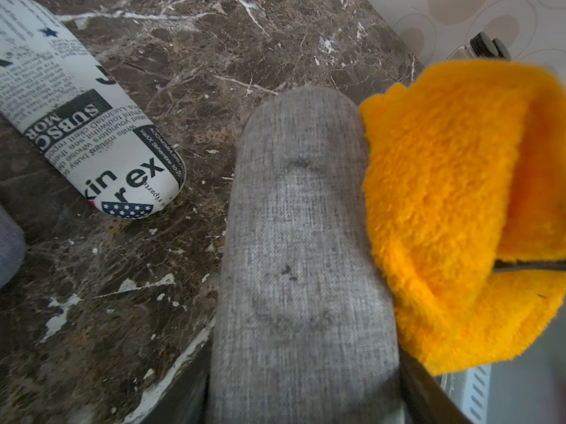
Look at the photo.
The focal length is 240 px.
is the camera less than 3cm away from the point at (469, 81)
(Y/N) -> N
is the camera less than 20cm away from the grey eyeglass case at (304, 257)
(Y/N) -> Y
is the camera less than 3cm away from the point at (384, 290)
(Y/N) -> N
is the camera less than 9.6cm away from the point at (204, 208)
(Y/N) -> N
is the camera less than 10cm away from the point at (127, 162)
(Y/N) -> N
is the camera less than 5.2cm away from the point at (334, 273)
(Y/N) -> N
